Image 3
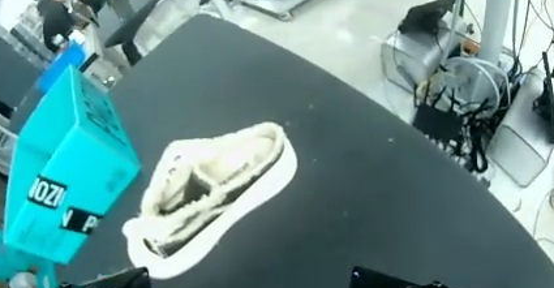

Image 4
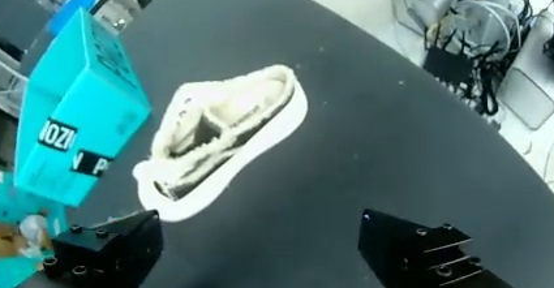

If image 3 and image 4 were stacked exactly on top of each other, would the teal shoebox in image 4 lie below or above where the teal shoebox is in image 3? Above
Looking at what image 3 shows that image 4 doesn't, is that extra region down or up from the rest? Up
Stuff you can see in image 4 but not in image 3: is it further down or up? Down
